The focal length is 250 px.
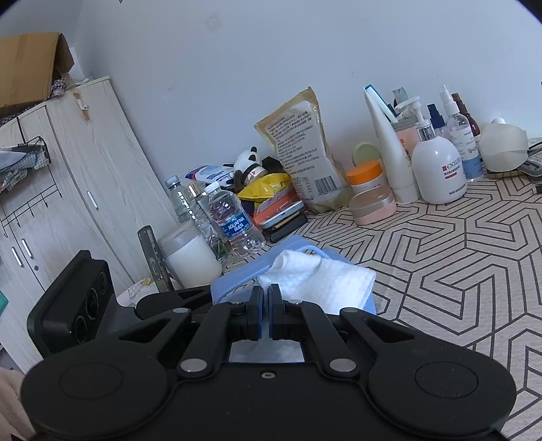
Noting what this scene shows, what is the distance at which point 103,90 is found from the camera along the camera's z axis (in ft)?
2.903

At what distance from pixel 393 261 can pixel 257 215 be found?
308mm

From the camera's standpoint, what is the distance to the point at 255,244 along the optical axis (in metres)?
0.479

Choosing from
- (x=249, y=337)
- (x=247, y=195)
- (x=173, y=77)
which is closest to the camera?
(x=249, y=337)

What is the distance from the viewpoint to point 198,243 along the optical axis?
1.420 ft

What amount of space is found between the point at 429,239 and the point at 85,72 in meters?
1.773

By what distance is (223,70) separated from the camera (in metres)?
0.584

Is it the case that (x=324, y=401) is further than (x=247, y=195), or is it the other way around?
(x=247, y=195)

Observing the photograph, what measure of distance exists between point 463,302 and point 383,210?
0.200m

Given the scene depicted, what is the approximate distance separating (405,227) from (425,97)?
26.8 cm

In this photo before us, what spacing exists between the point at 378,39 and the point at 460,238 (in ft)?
1.254

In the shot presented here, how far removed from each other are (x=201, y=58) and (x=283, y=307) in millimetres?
774

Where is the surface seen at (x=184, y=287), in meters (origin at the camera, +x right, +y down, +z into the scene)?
(-0.157, 0.096, 0.447)

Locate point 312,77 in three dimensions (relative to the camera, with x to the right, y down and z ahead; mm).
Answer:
(94, -338, 459)

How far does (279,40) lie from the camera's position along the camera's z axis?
447 mm

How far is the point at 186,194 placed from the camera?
516mm

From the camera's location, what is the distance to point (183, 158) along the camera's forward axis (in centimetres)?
89.1

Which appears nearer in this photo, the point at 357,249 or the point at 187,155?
the point at 357,249

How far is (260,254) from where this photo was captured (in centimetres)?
46.2

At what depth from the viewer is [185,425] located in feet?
0.120

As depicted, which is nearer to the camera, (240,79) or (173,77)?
(240,79)

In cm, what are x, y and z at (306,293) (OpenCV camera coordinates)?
(2.0, 3.0, 13.0)

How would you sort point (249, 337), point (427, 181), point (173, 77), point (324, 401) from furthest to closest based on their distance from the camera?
point (173, 77)
point (427, 181)
point (249, 337)
point (324, 401)
